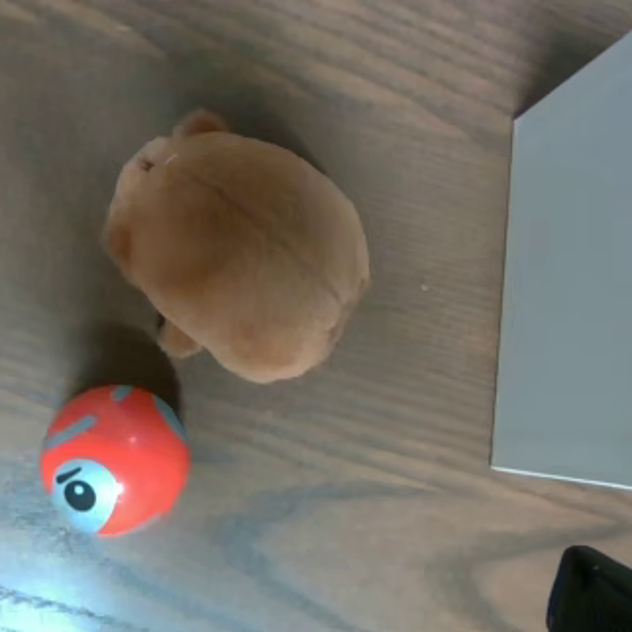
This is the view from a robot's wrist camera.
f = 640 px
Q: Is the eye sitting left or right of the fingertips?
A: left
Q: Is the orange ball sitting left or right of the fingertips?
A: left
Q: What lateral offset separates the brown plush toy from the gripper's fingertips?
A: 0.2 centimeters to the left
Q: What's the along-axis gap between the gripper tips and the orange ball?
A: approx. 12.3 centimeters
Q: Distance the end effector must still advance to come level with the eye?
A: approx. 11.4 centimeters
